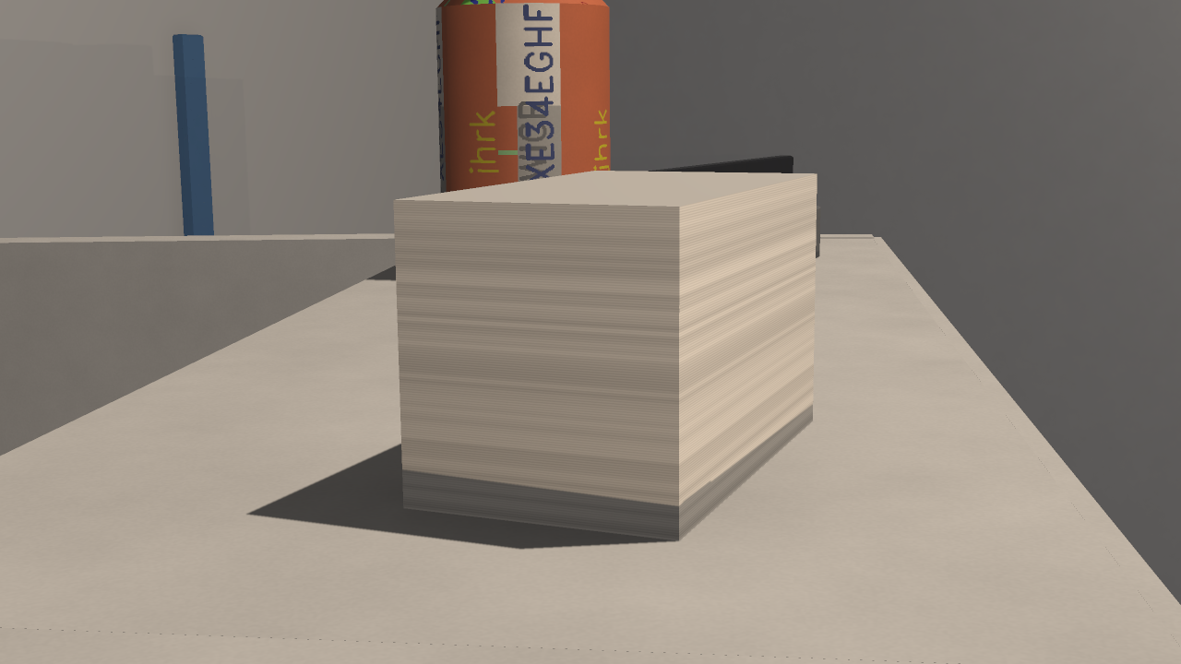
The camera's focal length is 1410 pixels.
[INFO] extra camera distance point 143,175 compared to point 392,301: 2.402 metres
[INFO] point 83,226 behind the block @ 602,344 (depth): 2.532 metres
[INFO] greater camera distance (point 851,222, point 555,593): point 851,222
